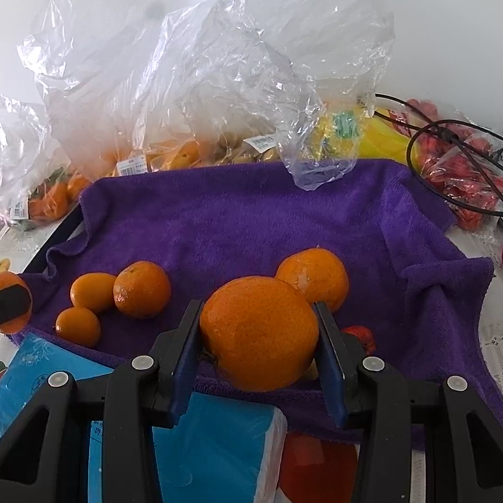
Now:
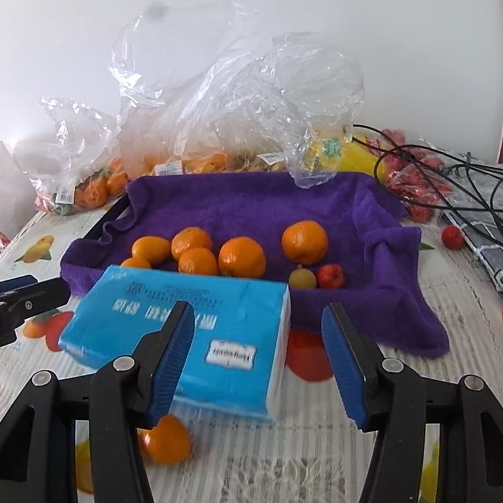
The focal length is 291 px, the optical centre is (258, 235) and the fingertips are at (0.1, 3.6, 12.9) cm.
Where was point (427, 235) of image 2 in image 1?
[483, 252]
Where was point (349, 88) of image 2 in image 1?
[370, 37]
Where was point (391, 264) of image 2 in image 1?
[448, 321]
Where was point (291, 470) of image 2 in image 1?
out of view
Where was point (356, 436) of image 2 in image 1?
out of view
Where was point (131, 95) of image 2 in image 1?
[40, 79]
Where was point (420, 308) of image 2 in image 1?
[482, 384]
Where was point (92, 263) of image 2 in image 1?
[34, 306]
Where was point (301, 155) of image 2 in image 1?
[302, 138]
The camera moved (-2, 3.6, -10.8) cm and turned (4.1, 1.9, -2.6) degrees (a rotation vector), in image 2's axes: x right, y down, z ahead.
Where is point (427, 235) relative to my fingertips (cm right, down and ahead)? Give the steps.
Same point in image 1: (483, 252)
Lens distortion: too large to triangulate
Estimated depth: about 30.0 cm
Right of the camera: about 19.9 cm
Down from the camera: about 0.1 cm
Offset = (right, down, depth) - fingertips = (19.9, 0.1, 30.0) - (0.1, 3.6, 12.9) = (19.8, -3.5, 17.1) cm
Between the fingers? no
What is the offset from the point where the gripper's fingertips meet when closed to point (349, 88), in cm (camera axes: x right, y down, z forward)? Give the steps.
Same point in image 1: (370, 37)
Lens distortion: too large to triangulate
Estimated depth: about 27.5 cm
Right of the camera: about 9.9 cm
Down from the camera: about -15.9 cm
Offset = (right, down, depth) - fingertips = (9.9, -15.9, 27.5) - (0.1, 3.6, 12.9) = (9.8, -19.5, 14.6) cm
Between the fingers? no
